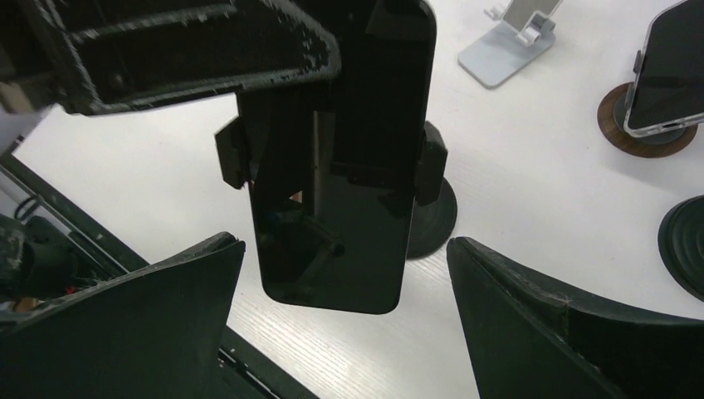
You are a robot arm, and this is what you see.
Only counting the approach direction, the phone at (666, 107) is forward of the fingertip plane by 18.0 centimetres.
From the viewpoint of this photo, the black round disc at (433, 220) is 39.5 centimetres away.
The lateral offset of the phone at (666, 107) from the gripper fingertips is 28.1 centimetres to the right.
